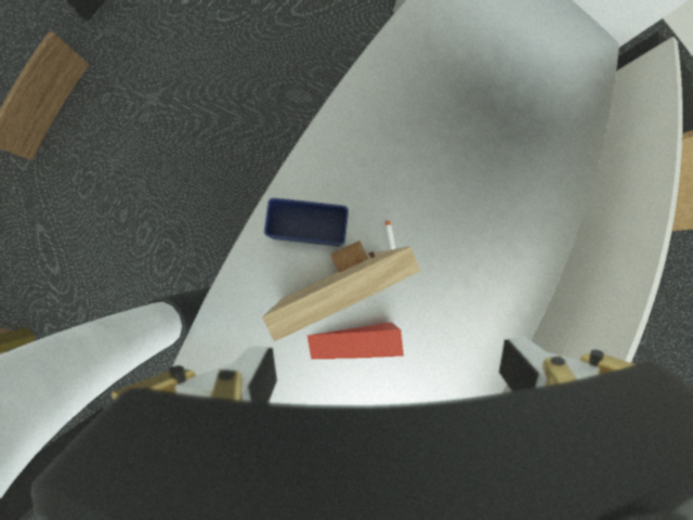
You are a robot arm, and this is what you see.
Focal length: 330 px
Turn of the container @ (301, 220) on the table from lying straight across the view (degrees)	6
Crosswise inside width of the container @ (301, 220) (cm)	5.4
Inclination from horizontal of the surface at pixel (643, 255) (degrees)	90
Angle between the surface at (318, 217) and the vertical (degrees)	89
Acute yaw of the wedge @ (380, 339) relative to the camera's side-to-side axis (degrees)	8
